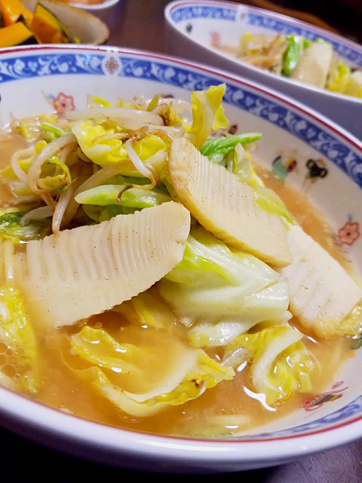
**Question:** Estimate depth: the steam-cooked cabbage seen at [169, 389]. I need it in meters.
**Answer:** 0.257 m

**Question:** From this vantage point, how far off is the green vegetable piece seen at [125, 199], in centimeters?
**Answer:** 29.0 cm

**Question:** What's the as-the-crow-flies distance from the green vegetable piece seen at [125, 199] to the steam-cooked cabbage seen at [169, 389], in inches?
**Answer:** 3.8 in

